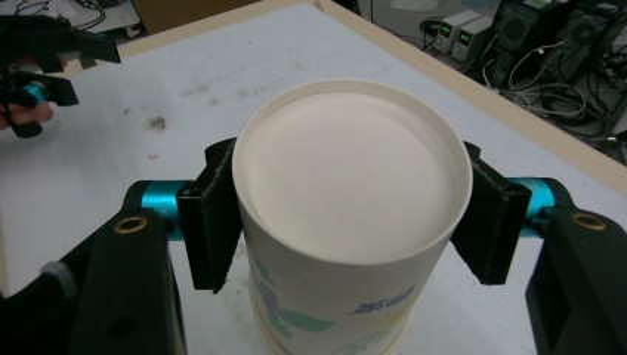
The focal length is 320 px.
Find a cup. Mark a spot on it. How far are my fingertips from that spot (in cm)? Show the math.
Where the fingertips would meet: pixel (338, 195), depth: about 11.2 cm
Cup: pixel (348, 194), depth: about 8.4 cm
Forward = object depth - fingertip depth = 8.4 - 11.2 = -2.8 cm
Right of the fingertips: about 0.0 cm
Down from the fingertips: about -0.2 cm
Distance = sqrt(forward^2 + right^2 + down^2) = sqrt((-2.8)^2 + 0.0^2 + (-0.2)^2) = 2.8 cm
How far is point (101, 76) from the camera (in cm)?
45.2
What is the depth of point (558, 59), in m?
1.37
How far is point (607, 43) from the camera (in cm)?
133.1
